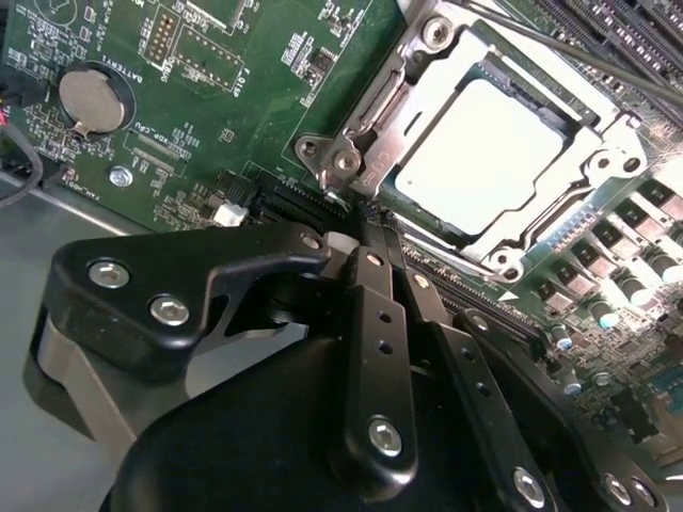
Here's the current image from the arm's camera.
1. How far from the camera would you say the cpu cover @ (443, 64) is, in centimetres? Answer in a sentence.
The cpu cover @ (443, 64) has a depth from the camera of 12.1 centimetres.
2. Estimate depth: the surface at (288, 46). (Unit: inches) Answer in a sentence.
The range from the camera to the surface at (288, 46) is 5.0 inches.
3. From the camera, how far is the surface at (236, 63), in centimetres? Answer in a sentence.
The surface at (236, 63) lies at roughly 13.0 centimetres from the camera.
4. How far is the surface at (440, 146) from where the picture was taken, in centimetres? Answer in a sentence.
The depth of the surface at (440, 146) is 13.3 centimetres.
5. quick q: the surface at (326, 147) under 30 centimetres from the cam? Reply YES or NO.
YES.
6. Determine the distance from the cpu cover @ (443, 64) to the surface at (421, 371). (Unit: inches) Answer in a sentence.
The segment joining the cpu cover @ (443, 64) and the surface at (421, 371) has a length of 3.4 inches.
